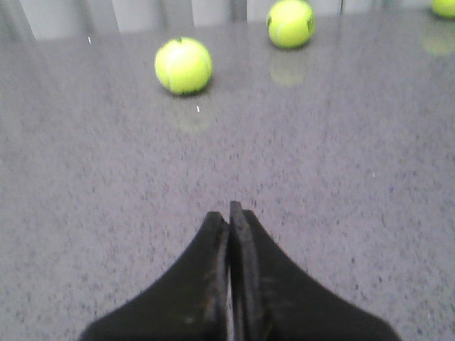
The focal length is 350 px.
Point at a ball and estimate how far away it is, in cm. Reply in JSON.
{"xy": [183, 67], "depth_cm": 41.0}
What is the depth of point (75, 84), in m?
0.504
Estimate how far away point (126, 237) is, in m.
0.283
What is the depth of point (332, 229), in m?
0.270
